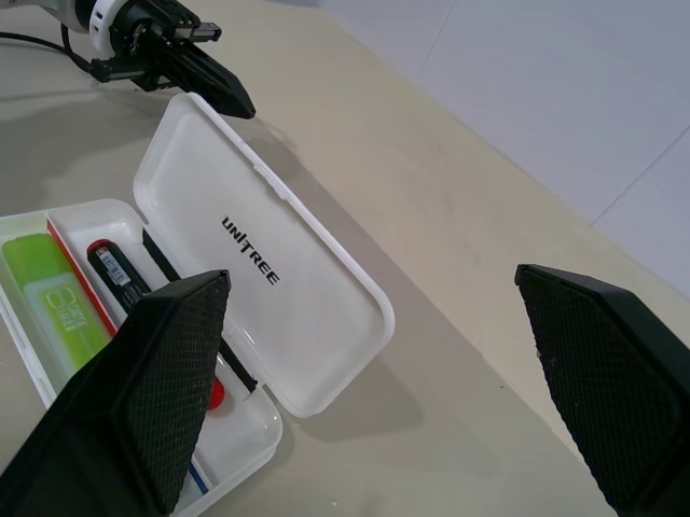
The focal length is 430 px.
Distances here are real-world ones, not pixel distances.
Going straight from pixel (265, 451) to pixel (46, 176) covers 23.9 centimeters.
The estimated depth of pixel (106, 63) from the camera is 28.3 centimeters.
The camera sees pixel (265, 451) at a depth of 20.9 centimeters.
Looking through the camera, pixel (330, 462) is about 22.9 centimeters away.
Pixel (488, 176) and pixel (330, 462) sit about 48.2 centimeters from each other.
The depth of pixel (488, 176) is 59.6 centimeters.
